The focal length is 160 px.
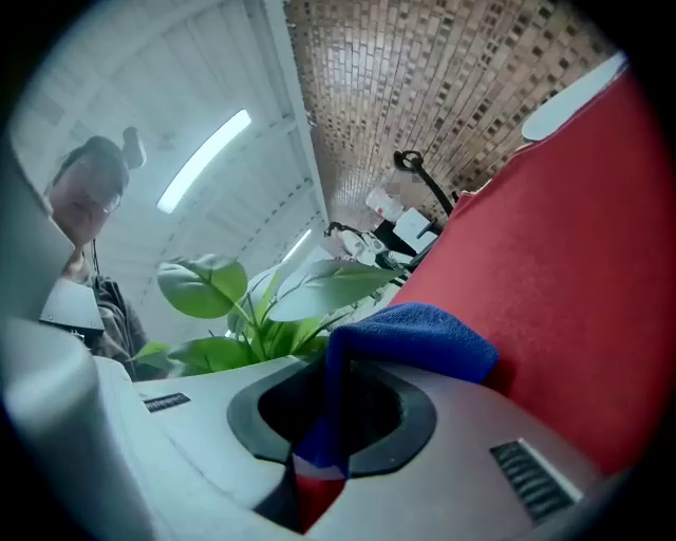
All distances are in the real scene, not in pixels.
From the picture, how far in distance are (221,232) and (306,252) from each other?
375.9cm

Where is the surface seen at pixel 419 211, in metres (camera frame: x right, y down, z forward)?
(1.254, -0.908, 2.152)

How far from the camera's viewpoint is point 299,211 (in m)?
5.002

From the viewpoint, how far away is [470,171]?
1.104 m

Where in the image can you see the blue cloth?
[417, 339]

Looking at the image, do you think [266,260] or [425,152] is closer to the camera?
[425,152]

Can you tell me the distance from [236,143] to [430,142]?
273.8cm

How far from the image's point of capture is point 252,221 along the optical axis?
3.601 m

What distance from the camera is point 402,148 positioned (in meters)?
1.453

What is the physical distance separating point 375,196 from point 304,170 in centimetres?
260.9

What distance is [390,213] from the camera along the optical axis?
7.186 feet

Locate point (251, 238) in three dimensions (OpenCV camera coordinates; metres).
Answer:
(-2.302, -0.923, 3.990)

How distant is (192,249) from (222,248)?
2.503 feet

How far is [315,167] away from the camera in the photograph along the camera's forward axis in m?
3.198

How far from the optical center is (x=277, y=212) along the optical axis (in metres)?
4.160

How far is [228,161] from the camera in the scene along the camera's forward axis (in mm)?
2021

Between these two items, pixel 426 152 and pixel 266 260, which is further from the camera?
pixel 266 260

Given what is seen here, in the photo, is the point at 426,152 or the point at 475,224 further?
the point at 426,152
